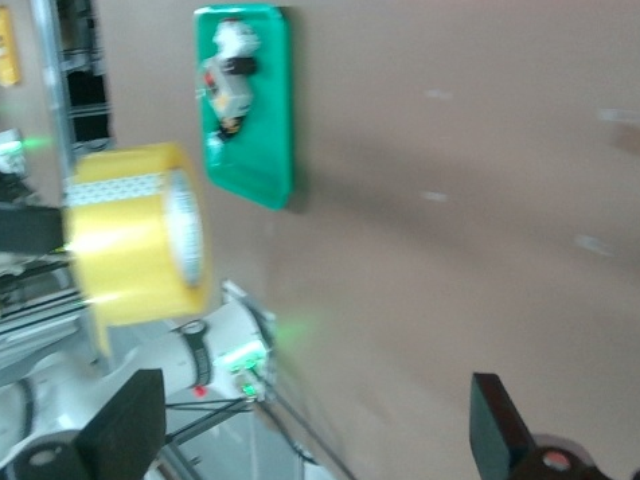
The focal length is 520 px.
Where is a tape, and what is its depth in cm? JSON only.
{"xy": [136, 233], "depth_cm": 34.0}
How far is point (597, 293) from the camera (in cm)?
52.7
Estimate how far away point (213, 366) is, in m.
0.991
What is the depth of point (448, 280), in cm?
66.8
